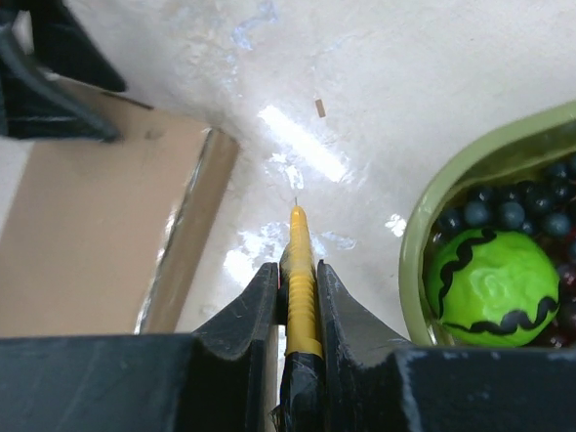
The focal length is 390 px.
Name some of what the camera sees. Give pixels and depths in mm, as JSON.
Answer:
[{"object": "green ball", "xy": [489, 278], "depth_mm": 224}, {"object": "thin yellow knife", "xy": [298, 278], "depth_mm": 128}]

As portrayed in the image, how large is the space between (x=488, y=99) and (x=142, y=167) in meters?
0.312

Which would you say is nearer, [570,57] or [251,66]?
[570,57]

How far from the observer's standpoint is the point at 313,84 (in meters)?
0.376

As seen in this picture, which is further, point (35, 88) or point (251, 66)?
point (251, 66)

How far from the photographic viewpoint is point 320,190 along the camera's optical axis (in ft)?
1.198

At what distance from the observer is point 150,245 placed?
337 millimetres

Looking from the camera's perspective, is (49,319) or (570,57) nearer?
(570,57)

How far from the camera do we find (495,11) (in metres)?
0.336

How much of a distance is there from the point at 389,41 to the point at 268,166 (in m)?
0.163

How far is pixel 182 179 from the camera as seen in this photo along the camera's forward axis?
1.100 feet

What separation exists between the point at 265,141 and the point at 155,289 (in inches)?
6.82

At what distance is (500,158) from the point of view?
20.1 cm

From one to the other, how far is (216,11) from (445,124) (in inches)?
10.49

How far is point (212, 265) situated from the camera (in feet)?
1.278

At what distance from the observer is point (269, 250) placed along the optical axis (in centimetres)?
37.4

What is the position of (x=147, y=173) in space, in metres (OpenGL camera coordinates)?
(-0.124, 0.038, -0.345)

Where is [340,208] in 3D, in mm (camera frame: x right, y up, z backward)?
(49, 7, -359)
